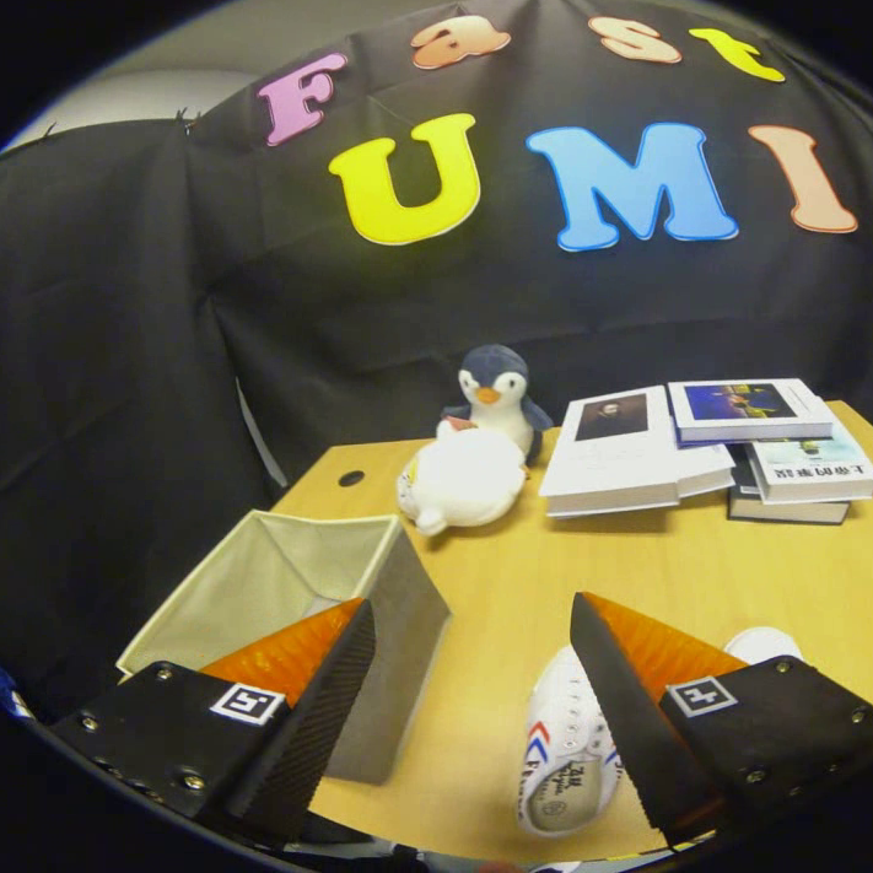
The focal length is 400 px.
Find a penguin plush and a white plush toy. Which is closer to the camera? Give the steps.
Penguin plush: pixel (494, 373), depth ≈ 57.3 cm
White plush toy: pixel (462, 478), depth ≈ 51.0 cm
Compare the depths: 51.0 < 57.3
Closer: white plush toy
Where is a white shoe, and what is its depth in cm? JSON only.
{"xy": [761, 644], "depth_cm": 23.5}
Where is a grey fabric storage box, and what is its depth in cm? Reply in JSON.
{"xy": [292, 564], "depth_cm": 43.8}
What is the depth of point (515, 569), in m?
0.46
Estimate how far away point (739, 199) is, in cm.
47.7
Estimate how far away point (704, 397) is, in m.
0.54
